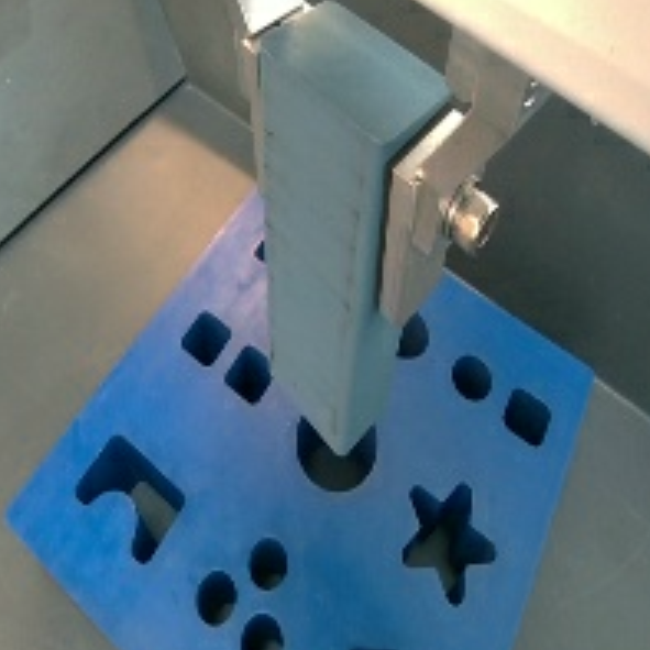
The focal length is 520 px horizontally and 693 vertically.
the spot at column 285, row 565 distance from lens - 0.258 m
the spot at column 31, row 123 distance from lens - 0.398 m
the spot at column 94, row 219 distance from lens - 0.400 m
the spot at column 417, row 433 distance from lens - 0.275 m
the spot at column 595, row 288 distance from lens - 0.331 m
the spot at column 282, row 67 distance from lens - 0.120 m
